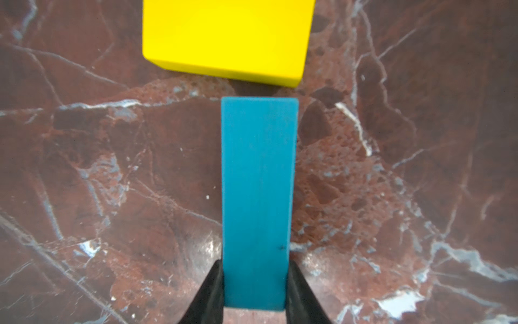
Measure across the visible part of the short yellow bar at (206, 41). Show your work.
Real size ≈ 6.1 cm
Opposite edges: (142, 41), (308, 43)
Apparent size = sqrt((308 - 142)^2 + (43 - 41)^2) = 166 px
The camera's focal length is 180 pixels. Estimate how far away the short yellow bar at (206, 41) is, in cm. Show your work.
Distance = focal length * real size / apparent size = 180 * 6.1 / 166 = 6.6 cm
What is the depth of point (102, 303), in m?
0.111
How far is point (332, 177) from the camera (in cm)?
8.6
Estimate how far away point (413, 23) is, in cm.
7.2
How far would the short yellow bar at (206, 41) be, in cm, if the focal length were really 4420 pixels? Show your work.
Distance = focal length * real size / apparent size = 4420 * 6.1 / 166 = 162.4 cm
